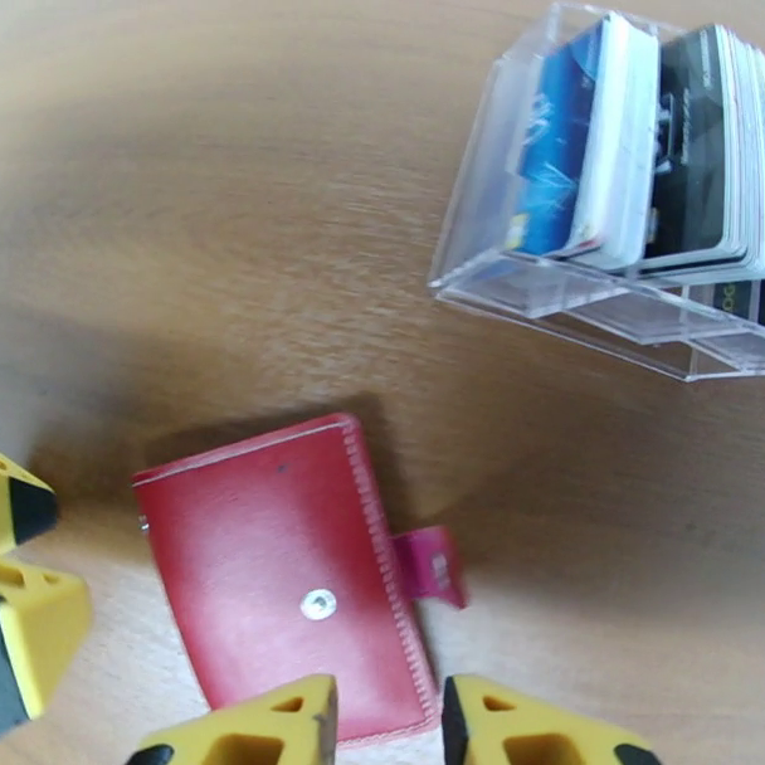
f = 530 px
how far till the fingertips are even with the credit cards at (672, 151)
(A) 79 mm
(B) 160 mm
(A)
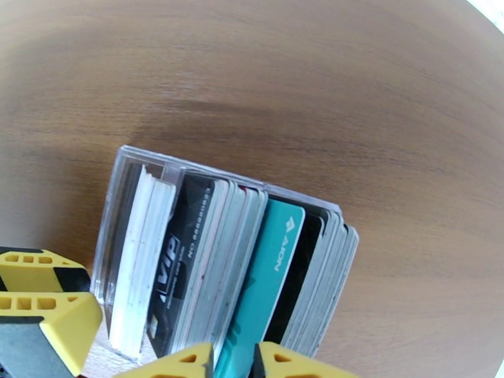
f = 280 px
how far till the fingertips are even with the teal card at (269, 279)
15 mm
